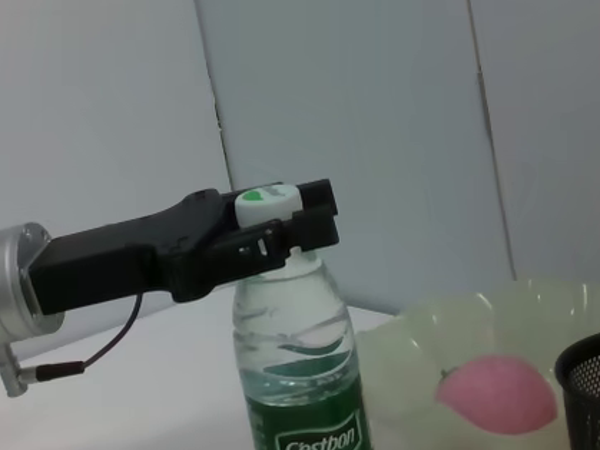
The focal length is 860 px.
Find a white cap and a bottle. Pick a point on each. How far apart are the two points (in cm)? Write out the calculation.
White cap: pixel (258, 205), depth ≈ 42.4 cm
Bottle: pixel (292, 327), depth ≈ 41.8 cm
Gap in the image plane ≈ 6.1 cm
Depth gap = 42.4 − 41.8 = 0.6 cm
Distance = √(gap in the image plane² + depth gap²) = √(6.1² + 0.6²) = 6.1 cm
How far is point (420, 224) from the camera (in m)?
0.721
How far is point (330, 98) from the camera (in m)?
0.782
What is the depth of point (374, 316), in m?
0.787
